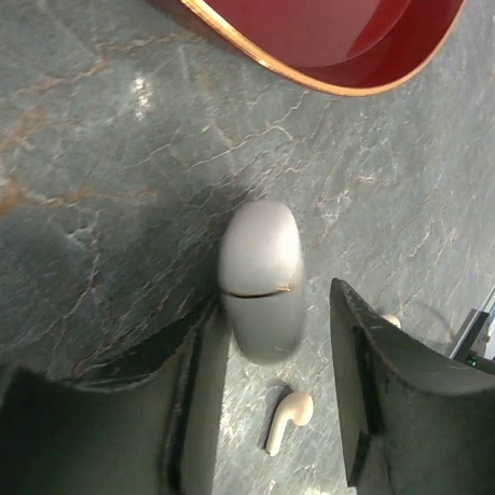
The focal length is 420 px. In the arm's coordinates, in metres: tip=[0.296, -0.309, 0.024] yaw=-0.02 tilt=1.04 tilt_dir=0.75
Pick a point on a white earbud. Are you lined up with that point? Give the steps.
White earbud: pixel (296, 408)
Going straight down, the gripper lands at: (242, 280)
Offset right in the picture: about 0.026 m
Offset up in the picture: about -0.067 m
Picture right, in the arm's axes = (cos(yaw), sin(yaw)) = (cos(-0.02), sin(-0.02)) = (1.000, -0.020)
Picture up, in the arm's axes = (-sin(yaw), cos(yaw)) = (0.020, 1.000)
Move = offset right * picture right + offset up * picture up = 0.026 * (1.000, -0.020) + (-0.067) * (0.020, 1.000) = (0.025, -0.068) m
New position = tip + move = (0.296, -0.309) + (0.025, -0.068) = (0.321, -0.377) m
Distance to move = sqrt(0.025^2 + (-0.068)^2) = 0.072 m
Lined up (within 0.02 m)? 0.072 >= 0.02, so no
